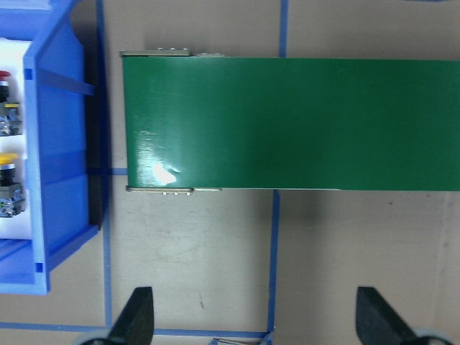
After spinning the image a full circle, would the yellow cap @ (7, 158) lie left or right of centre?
left
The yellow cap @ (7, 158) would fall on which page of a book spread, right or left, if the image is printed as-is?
left
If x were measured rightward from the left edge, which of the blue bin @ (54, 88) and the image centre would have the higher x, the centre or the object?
the centre
